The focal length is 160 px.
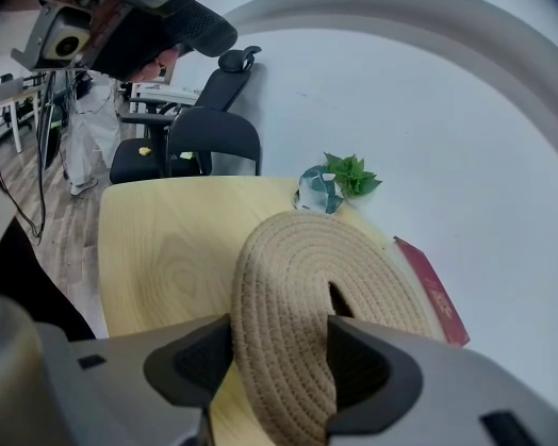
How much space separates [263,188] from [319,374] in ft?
1.102

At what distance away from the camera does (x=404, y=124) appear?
377 millimetres

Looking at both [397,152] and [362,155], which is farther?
[362,155]

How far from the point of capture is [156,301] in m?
0.117

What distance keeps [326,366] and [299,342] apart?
0.024m

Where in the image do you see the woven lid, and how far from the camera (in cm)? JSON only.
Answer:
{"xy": [298, 318], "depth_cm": 9.3}

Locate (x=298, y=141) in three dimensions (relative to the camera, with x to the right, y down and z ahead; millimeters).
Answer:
(84, -357, 662)

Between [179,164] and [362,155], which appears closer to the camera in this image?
[362,155]

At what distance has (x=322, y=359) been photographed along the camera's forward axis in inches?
3.07

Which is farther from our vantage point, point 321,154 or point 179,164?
point 179,164

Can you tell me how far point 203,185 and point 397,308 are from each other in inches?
12.85

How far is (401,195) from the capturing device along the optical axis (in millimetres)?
420

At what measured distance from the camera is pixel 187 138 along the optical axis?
0.572 metres

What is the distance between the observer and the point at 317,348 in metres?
0.083

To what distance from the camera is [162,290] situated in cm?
12.7

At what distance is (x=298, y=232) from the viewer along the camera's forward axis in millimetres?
126

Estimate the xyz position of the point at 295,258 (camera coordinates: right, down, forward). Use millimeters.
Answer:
(12, 26, 116)

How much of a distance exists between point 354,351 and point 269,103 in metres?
0.968
